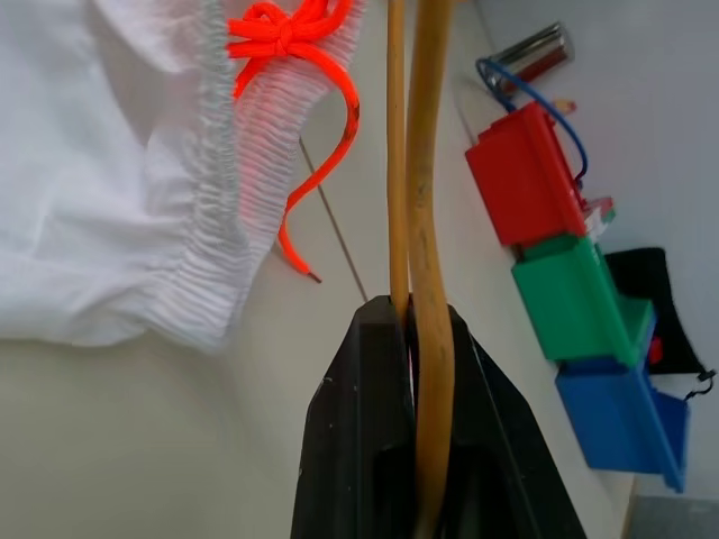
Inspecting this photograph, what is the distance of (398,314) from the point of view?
0.077 metres

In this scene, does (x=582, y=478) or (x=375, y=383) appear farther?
(x=582, y=478)

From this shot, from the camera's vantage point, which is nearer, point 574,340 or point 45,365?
point 45,365

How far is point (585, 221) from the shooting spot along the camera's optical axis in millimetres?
385

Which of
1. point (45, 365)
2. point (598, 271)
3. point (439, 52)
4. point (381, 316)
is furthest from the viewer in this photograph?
point (598, 271)

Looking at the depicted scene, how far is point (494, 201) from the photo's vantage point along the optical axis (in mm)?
427

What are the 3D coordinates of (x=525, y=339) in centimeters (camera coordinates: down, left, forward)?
(6.7, -16.4, 42.4)

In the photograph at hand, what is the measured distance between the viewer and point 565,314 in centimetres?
41.6

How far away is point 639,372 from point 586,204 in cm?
18.5

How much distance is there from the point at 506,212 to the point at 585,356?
0.513 feet

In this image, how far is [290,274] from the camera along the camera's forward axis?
234 mm

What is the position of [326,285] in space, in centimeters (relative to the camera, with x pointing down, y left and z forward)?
(0.9, 1.6, 25.1)

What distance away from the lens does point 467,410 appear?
61 mm

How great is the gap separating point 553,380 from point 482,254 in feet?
0.507

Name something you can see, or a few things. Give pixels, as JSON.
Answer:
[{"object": "yellow-orange wire hanger", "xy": [424, 168]}, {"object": "orange-red drawstring", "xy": [294, 34]}]

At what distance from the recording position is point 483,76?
0.515 meters

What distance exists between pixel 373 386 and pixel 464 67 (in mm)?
510

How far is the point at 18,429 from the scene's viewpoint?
13.7 cm
